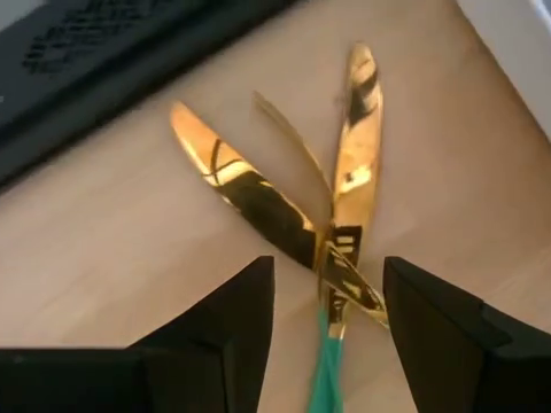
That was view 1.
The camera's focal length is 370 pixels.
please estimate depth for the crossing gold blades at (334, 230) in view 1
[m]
0.160
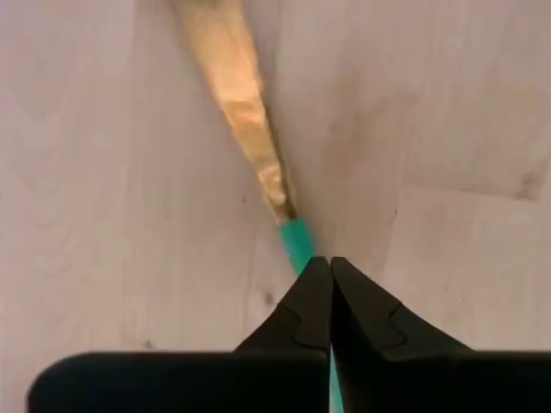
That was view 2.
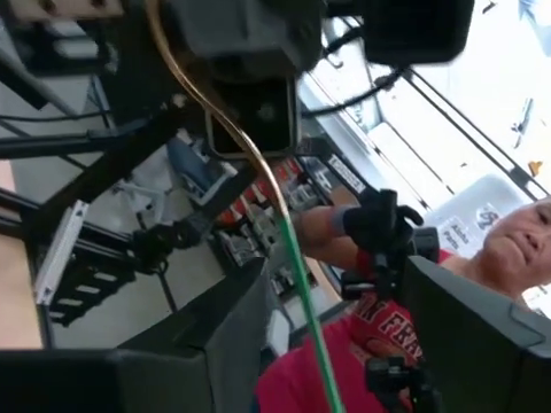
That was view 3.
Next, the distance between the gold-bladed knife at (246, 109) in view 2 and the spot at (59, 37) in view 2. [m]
0.062
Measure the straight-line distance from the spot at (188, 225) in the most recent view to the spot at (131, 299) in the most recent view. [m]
1.629
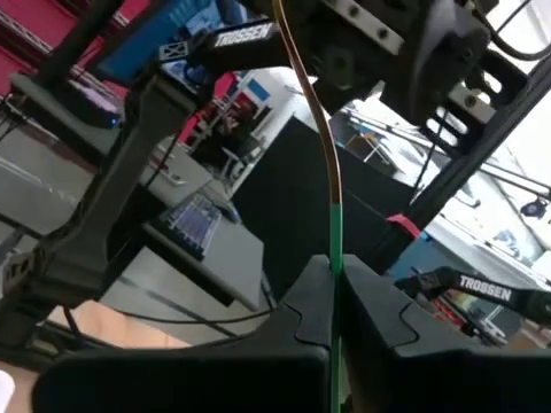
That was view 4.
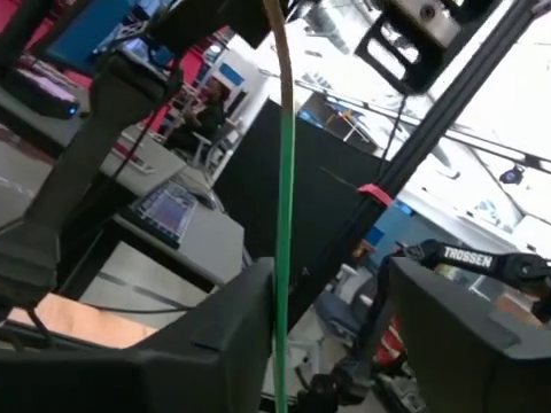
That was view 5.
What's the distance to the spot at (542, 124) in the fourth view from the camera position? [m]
3.439
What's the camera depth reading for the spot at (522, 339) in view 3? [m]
0.058
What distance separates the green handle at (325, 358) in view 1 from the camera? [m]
0.162
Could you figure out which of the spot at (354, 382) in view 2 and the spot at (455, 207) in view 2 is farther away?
spot at (455, 207) in view 2
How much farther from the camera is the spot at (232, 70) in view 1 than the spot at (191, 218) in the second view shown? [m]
0.034
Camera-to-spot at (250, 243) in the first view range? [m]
0.165
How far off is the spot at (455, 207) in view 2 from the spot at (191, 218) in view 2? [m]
0.089
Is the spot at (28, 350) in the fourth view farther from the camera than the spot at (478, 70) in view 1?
Yes
